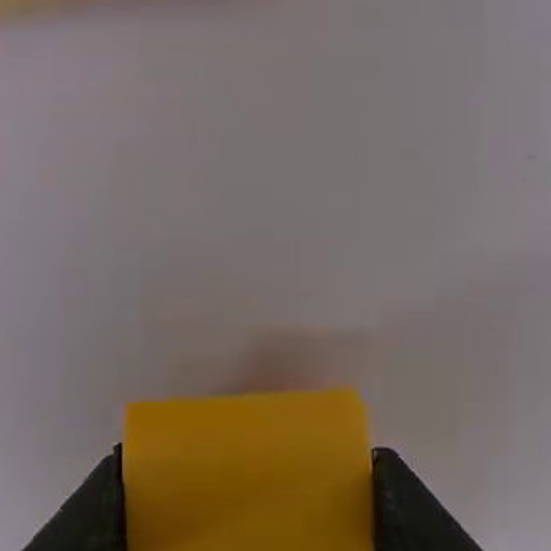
For this image, determine the depth of the yellow block at pixel <249, 493>. In millimetres, please. approximately 83 mm
